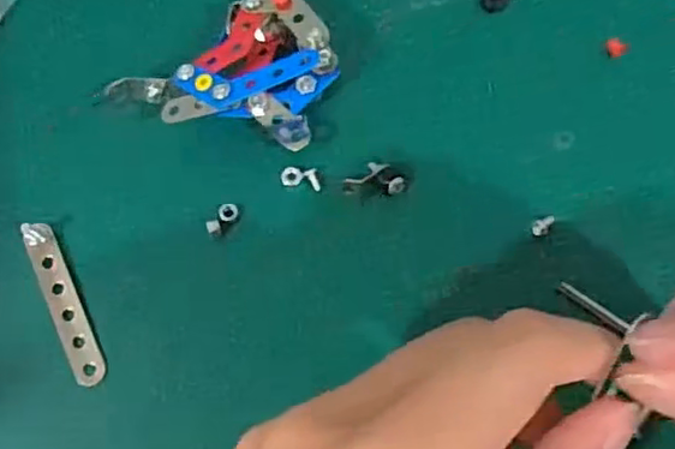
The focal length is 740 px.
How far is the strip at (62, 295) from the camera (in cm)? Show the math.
Edges: (33, 222), (96, 386)
Actual size ≈ 5.9 cm
Size in pixels = √((96 − 33)² + (386 − 222)²) = 176 px
Depth = focal length × actual size ÷ size in pixels = 740 × 5.9 ÷ 176 = 24.8 cm
